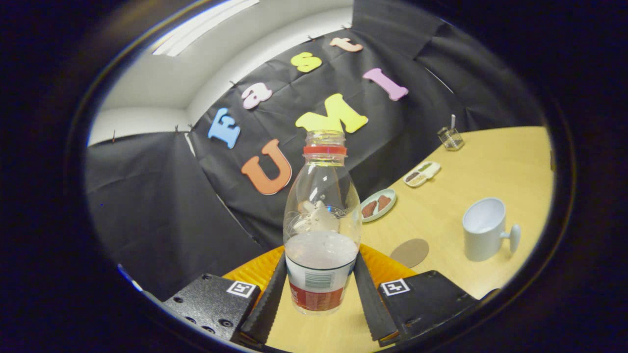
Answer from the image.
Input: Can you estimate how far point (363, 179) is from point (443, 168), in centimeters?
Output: 43.2 cm.
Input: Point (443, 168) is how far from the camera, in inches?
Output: 20.2 in.
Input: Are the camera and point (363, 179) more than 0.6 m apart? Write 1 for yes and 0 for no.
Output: 1
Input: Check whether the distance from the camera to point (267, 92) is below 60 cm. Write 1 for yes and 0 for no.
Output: 0
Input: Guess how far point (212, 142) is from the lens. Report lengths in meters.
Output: 1.037 m.
